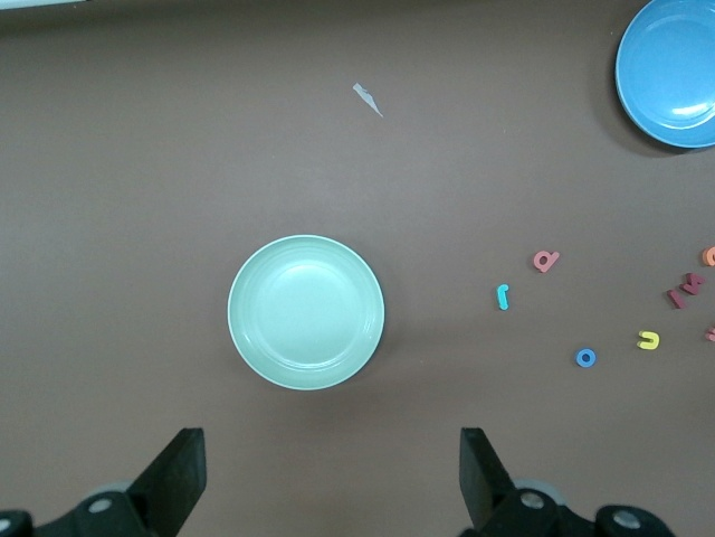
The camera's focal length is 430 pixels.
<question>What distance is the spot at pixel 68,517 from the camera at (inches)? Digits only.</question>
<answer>4.0</answer>
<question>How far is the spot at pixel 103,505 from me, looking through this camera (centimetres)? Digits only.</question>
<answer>10.3</answer>
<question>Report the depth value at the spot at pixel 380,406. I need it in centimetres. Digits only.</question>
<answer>57.9</answer>
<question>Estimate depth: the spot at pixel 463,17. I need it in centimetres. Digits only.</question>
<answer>55.5</answer>
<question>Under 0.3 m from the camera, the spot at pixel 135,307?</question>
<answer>No.</answer>
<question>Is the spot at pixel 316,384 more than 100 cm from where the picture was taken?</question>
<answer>No.</answer>
